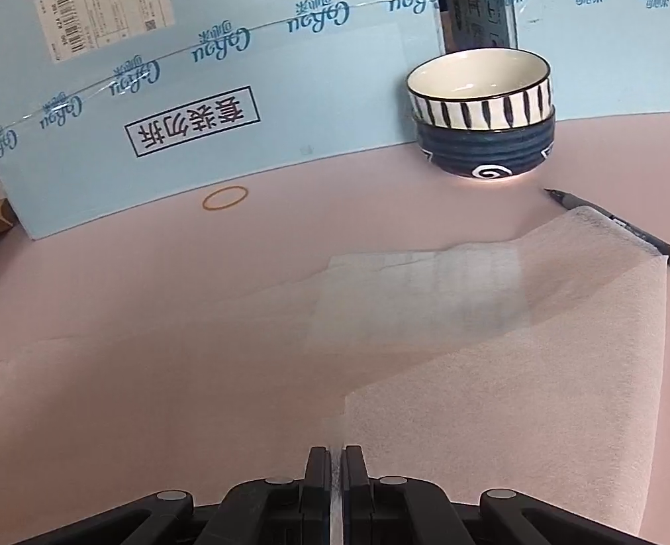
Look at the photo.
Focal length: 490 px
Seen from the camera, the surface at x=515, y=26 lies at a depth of 393 millimeters.
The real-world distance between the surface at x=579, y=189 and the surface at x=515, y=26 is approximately 172 millimeters.
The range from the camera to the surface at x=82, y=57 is 390 millimeters.
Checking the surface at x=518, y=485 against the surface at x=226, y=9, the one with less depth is the surface at x=518, y=485.
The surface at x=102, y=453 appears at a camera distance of 227 millimeters.
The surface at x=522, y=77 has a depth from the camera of 357 millimeters.
